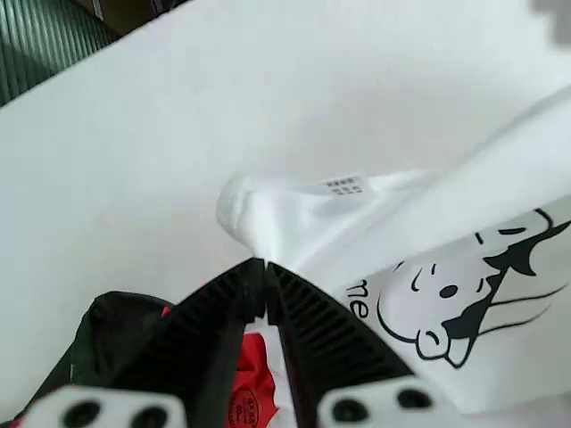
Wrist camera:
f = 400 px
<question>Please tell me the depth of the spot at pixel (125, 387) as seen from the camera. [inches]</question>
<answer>2.4</answer>
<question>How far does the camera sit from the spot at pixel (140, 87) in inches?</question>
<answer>15.5</answer>
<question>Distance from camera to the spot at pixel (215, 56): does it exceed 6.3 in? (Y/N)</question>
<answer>Y</answer>
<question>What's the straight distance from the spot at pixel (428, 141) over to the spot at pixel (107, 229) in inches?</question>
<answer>11.5</answer>
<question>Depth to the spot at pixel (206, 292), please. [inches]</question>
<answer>3.4</answer>
